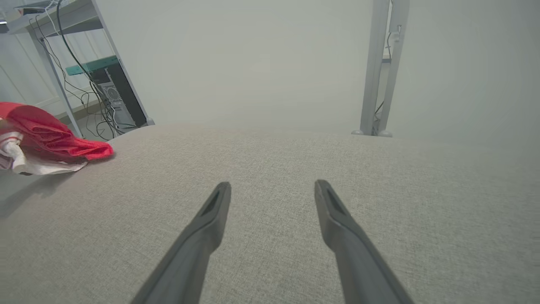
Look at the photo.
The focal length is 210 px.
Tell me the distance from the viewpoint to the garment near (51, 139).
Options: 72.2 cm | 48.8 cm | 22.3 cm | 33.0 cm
33.0 cm
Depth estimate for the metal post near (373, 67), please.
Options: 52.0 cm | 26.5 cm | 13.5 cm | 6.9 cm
52.0 cm
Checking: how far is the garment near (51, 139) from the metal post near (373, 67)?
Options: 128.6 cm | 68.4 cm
68.4 cm
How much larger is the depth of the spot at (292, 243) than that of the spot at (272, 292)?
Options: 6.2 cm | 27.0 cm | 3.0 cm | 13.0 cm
3.0 cm
